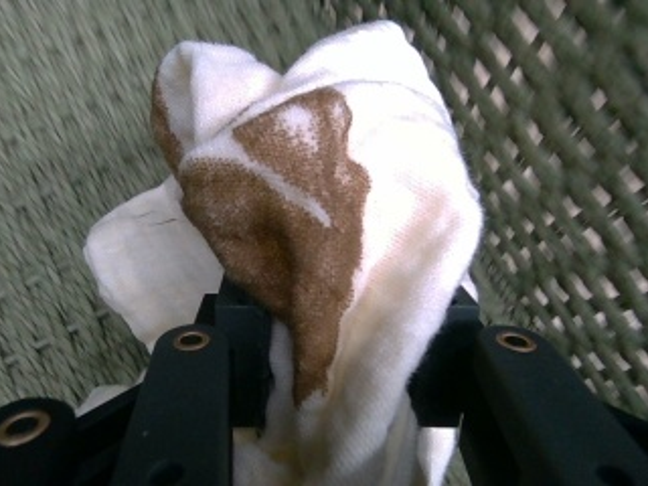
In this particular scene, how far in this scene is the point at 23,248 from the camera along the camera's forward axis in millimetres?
146

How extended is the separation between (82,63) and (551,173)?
0.173 metres

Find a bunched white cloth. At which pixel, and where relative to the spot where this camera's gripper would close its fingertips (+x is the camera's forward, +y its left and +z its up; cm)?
(365, 203), offset (-3.7, -0.7, 1.4)

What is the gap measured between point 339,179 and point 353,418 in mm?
41

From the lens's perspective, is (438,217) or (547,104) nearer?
(438,217)

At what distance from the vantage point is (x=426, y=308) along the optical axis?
75 millimetres

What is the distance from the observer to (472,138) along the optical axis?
0.156m

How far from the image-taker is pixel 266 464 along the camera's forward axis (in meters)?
0.085

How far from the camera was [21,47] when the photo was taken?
16.1 centimetres

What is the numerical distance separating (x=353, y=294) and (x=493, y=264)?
121 mm

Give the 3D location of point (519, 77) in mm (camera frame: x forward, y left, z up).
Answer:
(131, -56, 48)

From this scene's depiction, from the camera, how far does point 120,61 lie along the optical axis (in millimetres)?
169

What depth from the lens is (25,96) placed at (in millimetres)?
159

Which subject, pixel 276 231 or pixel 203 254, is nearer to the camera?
pixel 276 231

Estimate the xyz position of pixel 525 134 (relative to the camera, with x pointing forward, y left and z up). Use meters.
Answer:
(0.138, -0.061, 0.033)

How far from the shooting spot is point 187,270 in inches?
4.29
